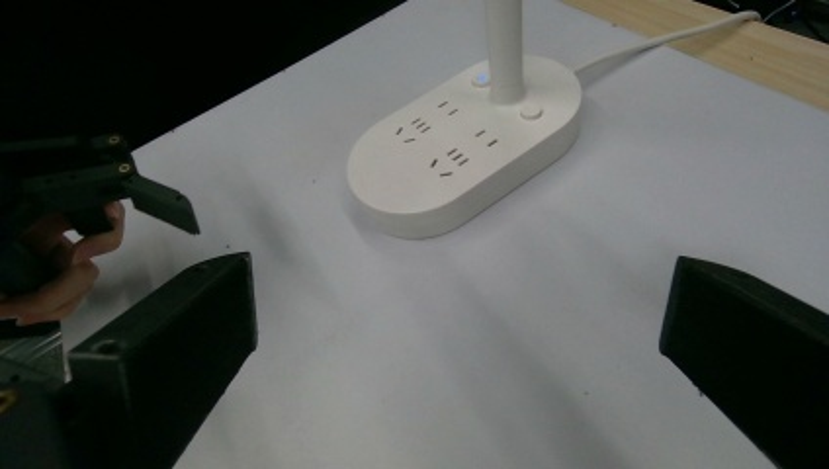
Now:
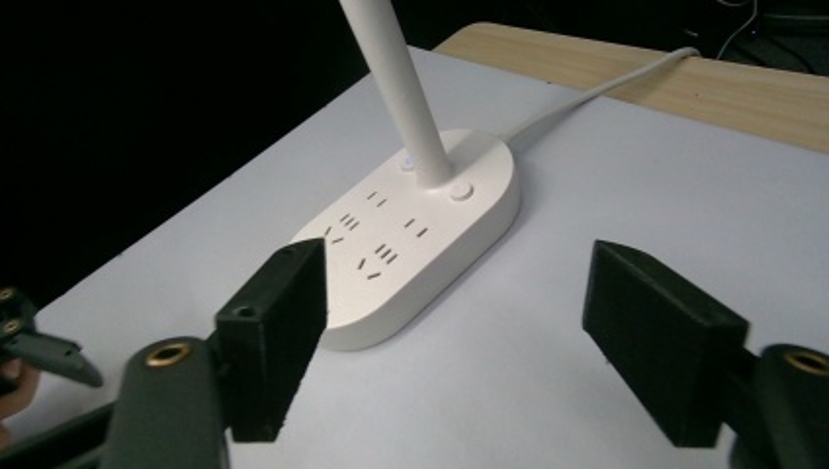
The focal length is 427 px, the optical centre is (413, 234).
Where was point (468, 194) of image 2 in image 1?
[537, 115]
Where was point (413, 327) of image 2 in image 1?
[471, 225]
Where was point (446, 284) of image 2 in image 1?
[505, 192]
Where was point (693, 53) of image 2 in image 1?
[755, 18]
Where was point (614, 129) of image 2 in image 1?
[672, 79]
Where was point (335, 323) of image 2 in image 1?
[407, 210]
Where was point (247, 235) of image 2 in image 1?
[305, 128]
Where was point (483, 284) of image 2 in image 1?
[538, 197]
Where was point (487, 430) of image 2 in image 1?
[535, 311]
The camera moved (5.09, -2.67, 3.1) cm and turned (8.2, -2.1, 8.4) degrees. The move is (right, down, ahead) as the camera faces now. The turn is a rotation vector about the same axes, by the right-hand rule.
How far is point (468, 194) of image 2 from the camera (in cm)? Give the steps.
In image 1: (537, 115)
Lens distortion: small
Corrected for the turn = (537, 115) rotated by (-8.2, 2.1, -8.4) degrees = (536, 160)
Parallax in x = 536 - 468 = 68 px
Pixels from centre = 536 - 413 = 123 px
Depth = (focal length * move right - pixels from centre * move ahead) / parallax = (427 * 5.09 - 123 * 3.1) / 68 = (2173.43 - 381.3) / 68 = 1792.13 / 68 = 26.4 cm
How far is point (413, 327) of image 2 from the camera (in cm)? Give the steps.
In image 1: (471, 225)
Lens distortion: small
Corrected for the turn = (471, 225) rotated by (-8.2, 2.1, -8.4) degrees = (490, 277)
Parallax in x = 490 - 413 = 77 px
Pixels from centre = 490 - 413 = 77 px
Depth = (focal length * move right - pixels from centre * move ahead) / parallax = (427 * 5.09 - 77 * 3.1) / 77 = (2173.43 - 238.7) / 77 = 1934.73 / 77 = 25.1 cm
